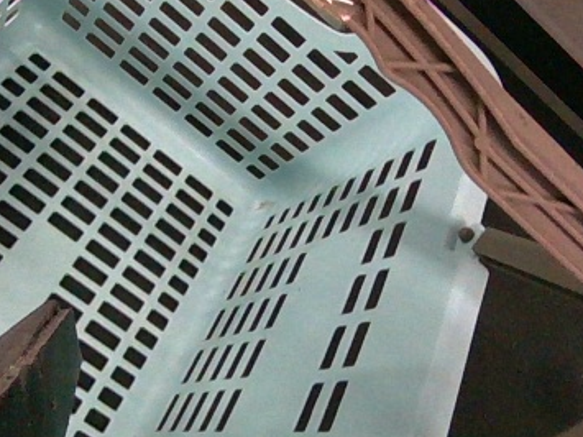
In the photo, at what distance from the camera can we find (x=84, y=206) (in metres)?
0.40

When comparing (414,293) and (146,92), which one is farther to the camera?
(146,92)

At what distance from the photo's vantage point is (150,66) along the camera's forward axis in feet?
1.39

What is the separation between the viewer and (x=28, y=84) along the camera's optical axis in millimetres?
408

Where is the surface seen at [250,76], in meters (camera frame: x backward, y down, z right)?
(-0.405, -0.088, -0.026)

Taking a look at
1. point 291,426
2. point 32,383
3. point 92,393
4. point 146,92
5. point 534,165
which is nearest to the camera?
point 32,383

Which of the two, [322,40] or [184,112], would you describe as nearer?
[322,40]

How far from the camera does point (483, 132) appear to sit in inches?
5.06

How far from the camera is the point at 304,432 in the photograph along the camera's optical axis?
0.894 feet

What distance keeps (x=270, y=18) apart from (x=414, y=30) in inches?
10.34

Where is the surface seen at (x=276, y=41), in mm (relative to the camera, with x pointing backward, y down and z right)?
(-382, -104, -9)

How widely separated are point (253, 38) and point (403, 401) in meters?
0.23

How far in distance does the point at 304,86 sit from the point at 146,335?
18.0 cm

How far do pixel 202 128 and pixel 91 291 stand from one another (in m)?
0.14

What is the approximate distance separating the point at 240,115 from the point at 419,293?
19.8cm

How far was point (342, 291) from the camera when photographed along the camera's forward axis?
0.33m

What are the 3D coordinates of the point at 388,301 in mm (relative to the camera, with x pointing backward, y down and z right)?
(-295, 37, 43)

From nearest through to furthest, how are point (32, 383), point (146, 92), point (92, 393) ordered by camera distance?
point (32, 383) → point (92, 393) → point (146, 92)

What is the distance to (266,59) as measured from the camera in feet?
1.29

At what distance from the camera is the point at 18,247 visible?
371mm

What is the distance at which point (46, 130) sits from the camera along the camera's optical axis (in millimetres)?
404

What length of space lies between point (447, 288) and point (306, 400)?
7.8 centimetres

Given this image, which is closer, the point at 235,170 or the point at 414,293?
the point at 414,293
